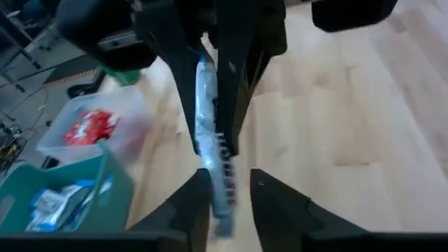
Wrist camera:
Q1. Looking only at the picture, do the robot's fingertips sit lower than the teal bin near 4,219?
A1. No.

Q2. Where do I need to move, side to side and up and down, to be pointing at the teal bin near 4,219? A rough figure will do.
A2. 313 mm to the left, 189 mm down.

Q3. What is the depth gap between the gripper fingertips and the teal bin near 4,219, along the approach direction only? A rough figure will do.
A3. Approx. 208 mm.

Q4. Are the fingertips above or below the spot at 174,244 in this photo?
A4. Above.

